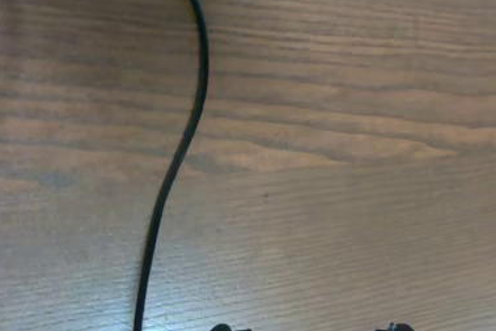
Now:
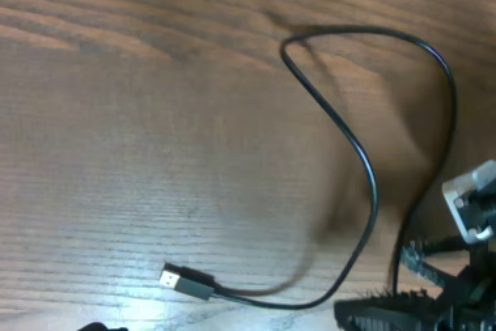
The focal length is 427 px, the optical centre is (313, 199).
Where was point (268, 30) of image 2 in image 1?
out of view
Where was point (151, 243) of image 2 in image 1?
out of view
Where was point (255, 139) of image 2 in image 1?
out of view
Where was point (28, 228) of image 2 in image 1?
out of view
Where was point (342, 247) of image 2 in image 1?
out of view
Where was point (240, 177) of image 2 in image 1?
out of view
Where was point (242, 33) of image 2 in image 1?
out of view
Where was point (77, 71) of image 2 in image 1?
out of view
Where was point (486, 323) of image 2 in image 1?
out of view
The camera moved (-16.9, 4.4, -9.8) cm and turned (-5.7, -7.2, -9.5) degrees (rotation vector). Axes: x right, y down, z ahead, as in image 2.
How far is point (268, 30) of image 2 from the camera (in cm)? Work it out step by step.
Same point in image 1: out of view, so can't triangulate
Depth by eye ≈ 31.1 cm
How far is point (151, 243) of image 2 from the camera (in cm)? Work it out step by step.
Same point in image 1: out of view, so can't triangulate
Depth by eye ≈ 31.2 cm
